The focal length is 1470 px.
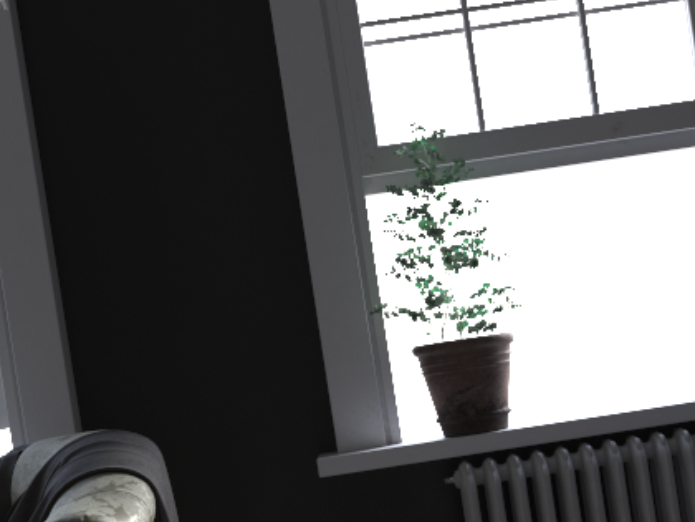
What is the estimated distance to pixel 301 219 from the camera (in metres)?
5.53

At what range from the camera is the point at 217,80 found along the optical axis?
557cm

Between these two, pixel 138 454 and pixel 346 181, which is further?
pixel 346 181

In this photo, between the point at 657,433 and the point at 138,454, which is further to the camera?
the point at 657,433

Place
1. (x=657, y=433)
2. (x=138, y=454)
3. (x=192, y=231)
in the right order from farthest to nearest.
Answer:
(x=192, y=231), (x=657, y=433), (x=138, y=454)

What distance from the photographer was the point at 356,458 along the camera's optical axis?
517cm

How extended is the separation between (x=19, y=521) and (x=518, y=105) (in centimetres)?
236

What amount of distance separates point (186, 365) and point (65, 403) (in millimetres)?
465

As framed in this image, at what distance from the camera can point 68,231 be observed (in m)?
5.53

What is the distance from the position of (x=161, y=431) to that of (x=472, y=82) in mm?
1736

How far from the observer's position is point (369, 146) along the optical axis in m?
5.44

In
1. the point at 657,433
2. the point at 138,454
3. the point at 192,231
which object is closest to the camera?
the point at 138,454

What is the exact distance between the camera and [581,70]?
5.48 metres

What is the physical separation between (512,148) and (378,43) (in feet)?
2.05

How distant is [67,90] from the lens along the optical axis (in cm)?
557

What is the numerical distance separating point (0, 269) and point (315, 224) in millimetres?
1150

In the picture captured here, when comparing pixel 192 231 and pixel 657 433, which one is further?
pixel 192 231

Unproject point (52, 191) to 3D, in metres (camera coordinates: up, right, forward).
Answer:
(0.25, -1.10, 5.54)

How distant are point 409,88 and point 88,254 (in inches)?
52.8

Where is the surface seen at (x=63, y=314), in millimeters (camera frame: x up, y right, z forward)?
(-199, -1054, 5498)

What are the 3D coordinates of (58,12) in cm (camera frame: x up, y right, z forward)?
(92, -107, 559)

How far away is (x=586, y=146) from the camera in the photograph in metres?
5.49

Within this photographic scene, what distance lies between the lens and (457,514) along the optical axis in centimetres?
545
